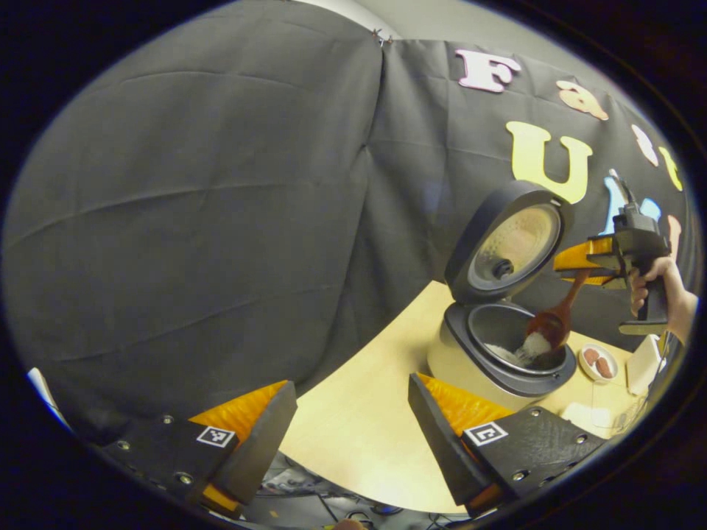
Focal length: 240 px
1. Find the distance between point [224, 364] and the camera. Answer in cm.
64.6
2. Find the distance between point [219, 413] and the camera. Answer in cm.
8.2
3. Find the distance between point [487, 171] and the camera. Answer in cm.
69.4
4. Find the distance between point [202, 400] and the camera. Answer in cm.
58.0
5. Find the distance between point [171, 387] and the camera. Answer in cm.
49.0
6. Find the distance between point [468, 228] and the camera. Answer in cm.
31.6
